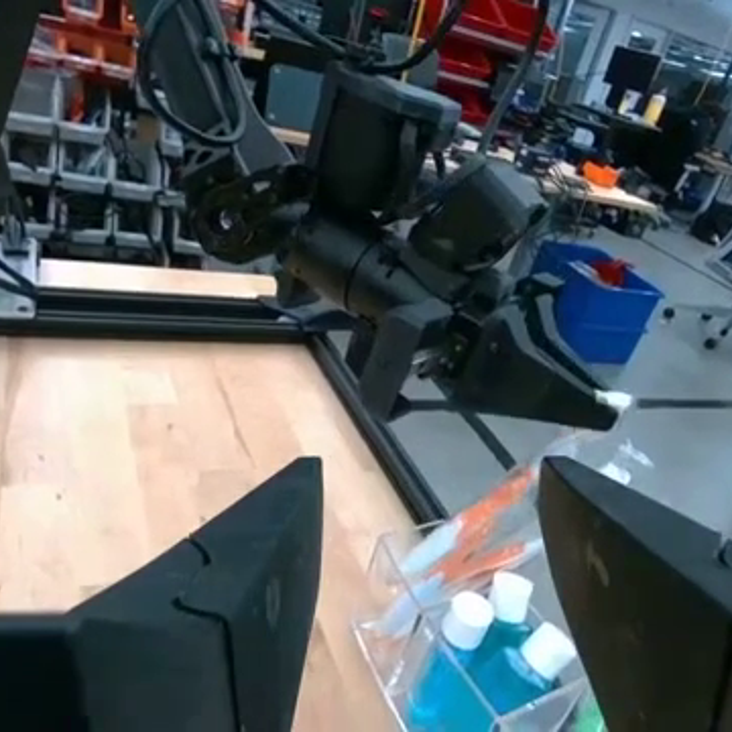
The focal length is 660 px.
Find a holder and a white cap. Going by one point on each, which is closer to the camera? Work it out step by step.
Holder: pixel (397, 617), depth ≈ 39.4 cm
White cap: pixel (470, 617), depth ≈ 33.9 cm
Depths: 33.9 < 39.4
Closer to the camera: white cap
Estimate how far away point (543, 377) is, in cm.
32.1
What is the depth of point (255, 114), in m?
0.396
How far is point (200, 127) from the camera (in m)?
0.388
